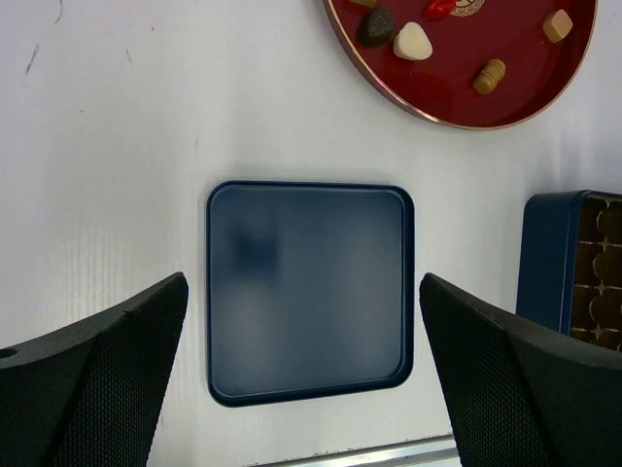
1. Does point 153,142 sit beyond the 200 mm mark from the camera? Return a boolean.
true
2. closest to cam between the dark-blue lid at 309,292 and point 509,373?
point 509,373
3. Point 356,420 is how far from the camera? A rough figure will do.
349 mm
4. Which is further into the scene, point 196,214 or point 508,434?
point 196,214
5. What depth would a depth sensor at the camera report for point 484,198? A rough figure will do.
383 mm
